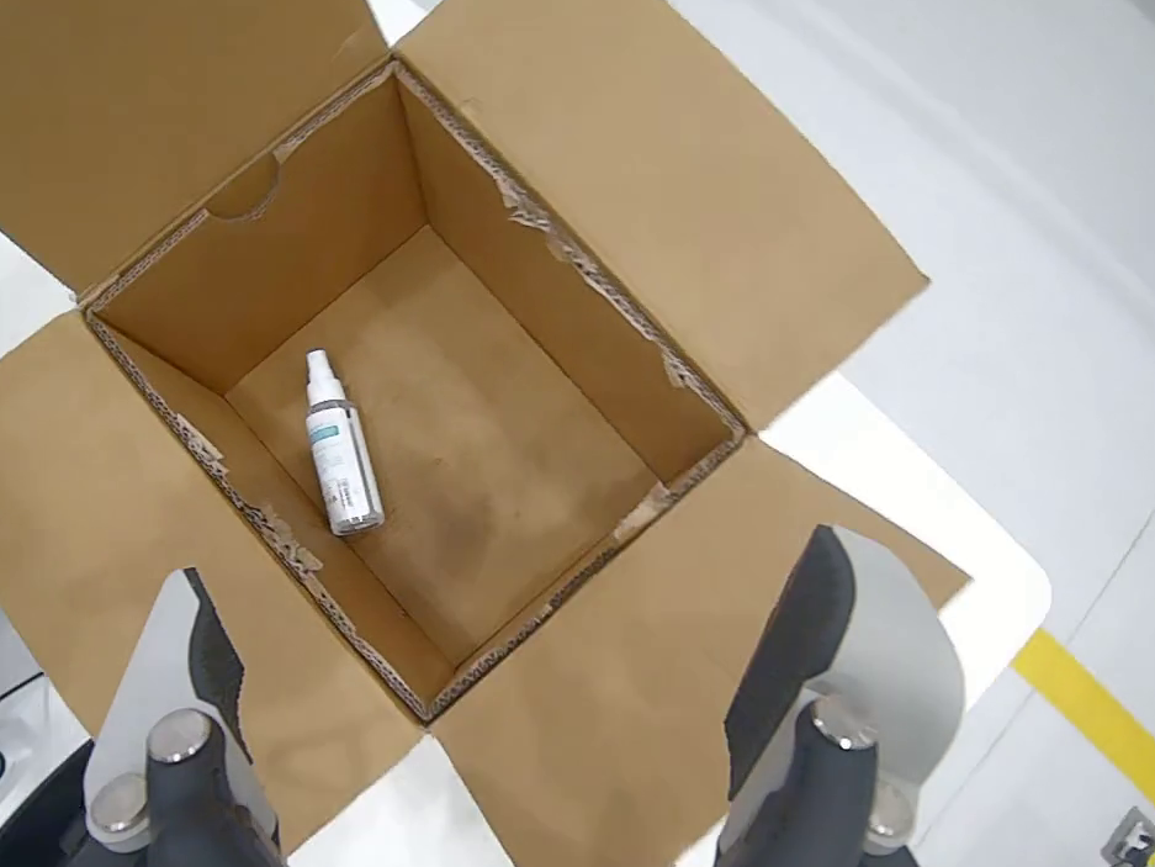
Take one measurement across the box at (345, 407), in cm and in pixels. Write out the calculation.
True span ≈ 47.7 cm
Edges: (56, 685), (715, 52)
Apparent span = √((715 - 56)² + (685 - 52)²) = 914 px
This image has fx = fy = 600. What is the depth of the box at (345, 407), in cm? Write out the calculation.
Depth = focal length × true span / apparent span = 600 × 47.7 / 914 = 31.3 cm
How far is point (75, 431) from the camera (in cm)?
31.0
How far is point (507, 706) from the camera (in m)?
0.289
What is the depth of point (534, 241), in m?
0.357
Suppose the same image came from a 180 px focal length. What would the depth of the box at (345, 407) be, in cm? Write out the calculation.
Depth = focal length × true span / apparent span = 180 × 47.7 / 914 = 9.4 cm
